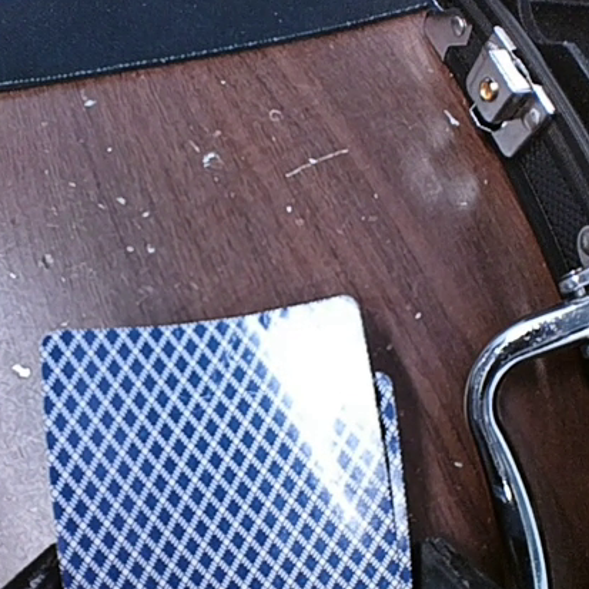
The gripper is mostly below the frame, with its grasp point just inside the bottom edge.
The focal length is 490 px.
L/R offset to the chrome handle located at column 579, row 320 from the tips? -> 6.8 centimeters right
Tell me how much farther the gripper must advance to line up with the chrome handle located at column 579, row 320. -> ~1.2 centimeters
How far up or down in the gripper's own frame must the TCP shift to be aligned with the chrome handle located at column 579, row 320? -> 5.3 centimeters up
